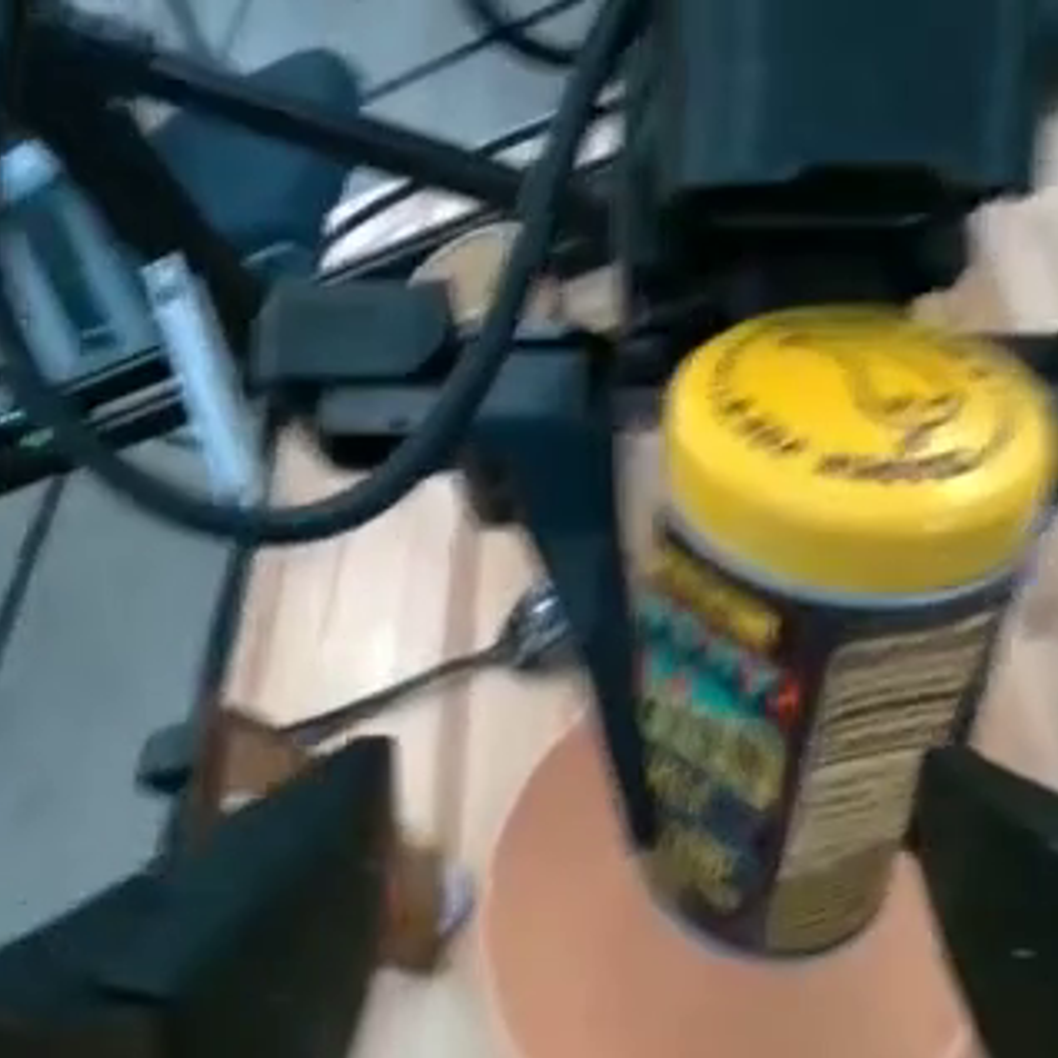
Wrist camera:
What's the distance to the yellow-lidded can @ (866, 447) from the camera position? around 12.6 cm
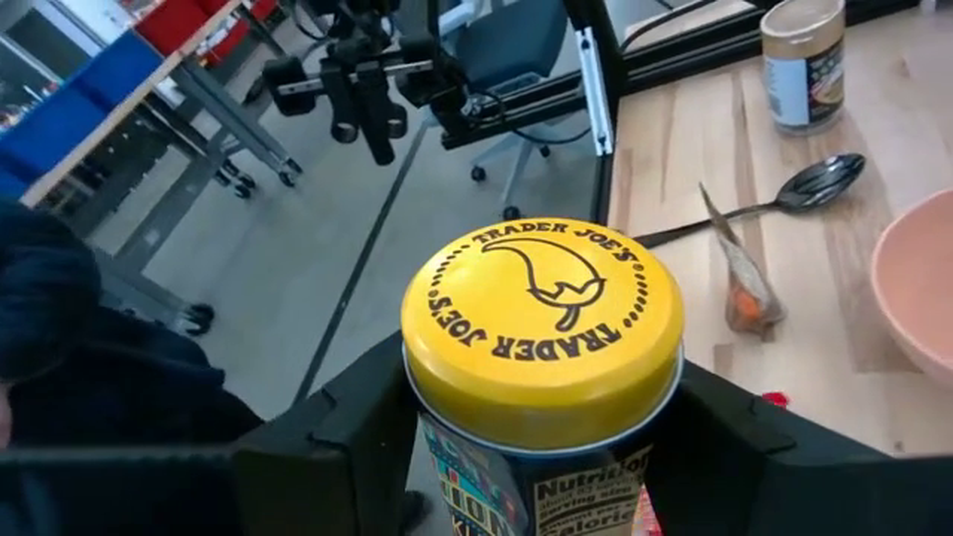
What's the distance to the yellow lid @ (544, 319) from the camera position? around 7.5 cm
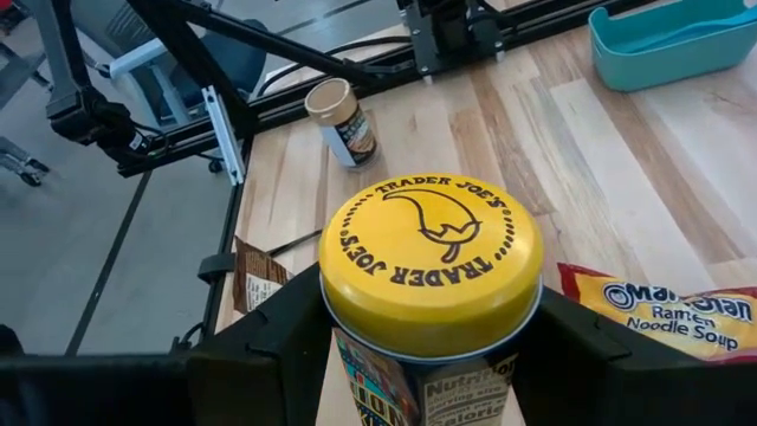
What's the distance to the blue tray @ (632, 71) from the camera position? around 41.7 cm
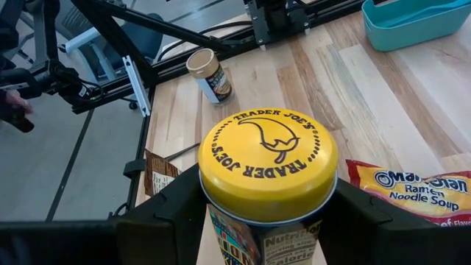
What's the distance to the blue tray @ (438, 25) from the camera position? around 39.3 cm
